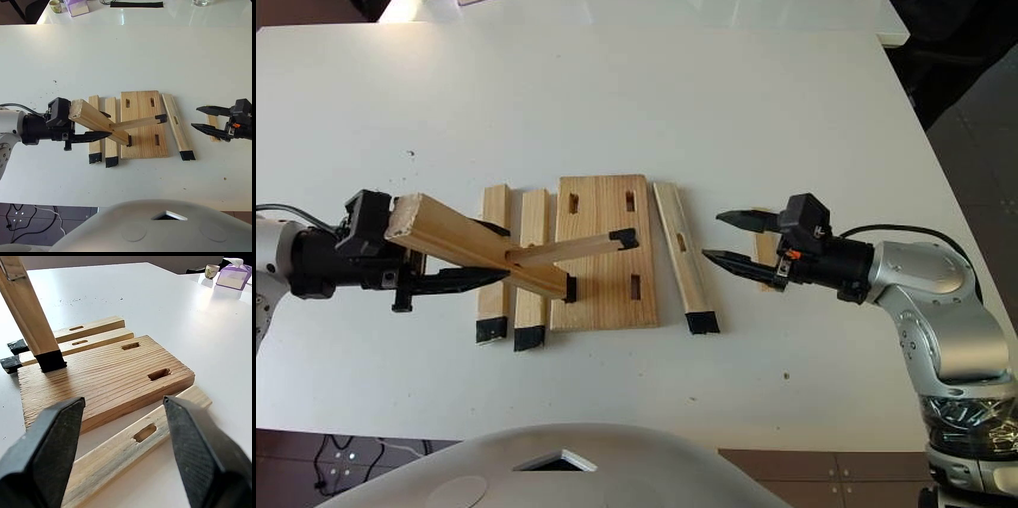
The depth of the board @ (x=107, y=377) is 21.0 centimeters.
Relative to the camera, point (x=117, y=323) sits at a depth of 34.2 centimeters.
Of point (x=181, y=417) and point (x=32, y=331), the more distant from the viewpoint is point (x=32, y=331).
Between point (x=127, y=345) and point (x=160, y=431), the one more in the foreground is point (x=160, y=431).
From the viewpoint of this photo, point (x=100, y=455) is 13.9 centimeters away.
Measured from the camera, point (x=103, y=408) is 17.4 centimeters away.
